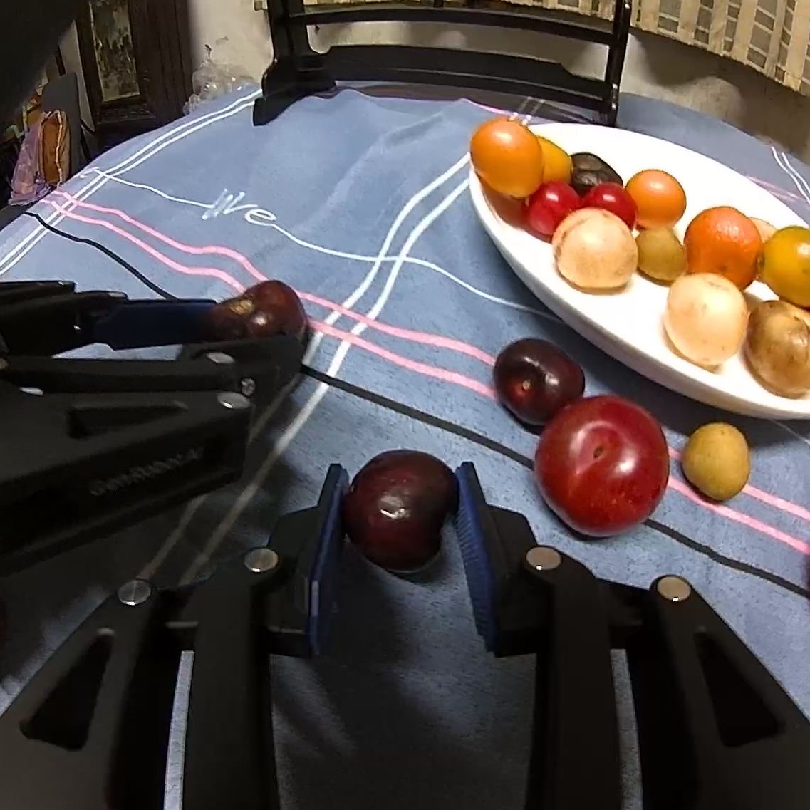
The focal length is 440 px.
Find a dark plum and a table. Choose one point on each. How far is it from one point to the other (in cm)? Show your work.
Dark plum: at (399, 519), depth ≈ 10.0 cm
Table: at (338, 201), depth ≈ 24.8 cm
Offset across the image ≈ 14.1 cm
Depth offset = 24.8 - 10.0 = 14.8 cm
Total distance = sqrt(offset across the image^2 + depth offset^2) = sqrt(14.1^2 + 14.8^2) = 20.4 cm
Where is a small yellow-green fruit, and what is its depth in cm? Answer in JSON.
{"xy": [715, 461], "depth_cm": 11.7}
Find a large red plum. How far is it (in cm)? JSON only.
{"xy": [601, 464], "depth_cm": 10.4}
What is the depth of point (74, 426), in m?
0.062
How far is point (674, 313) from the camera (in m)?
0.150
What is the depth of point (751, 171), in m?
0.287
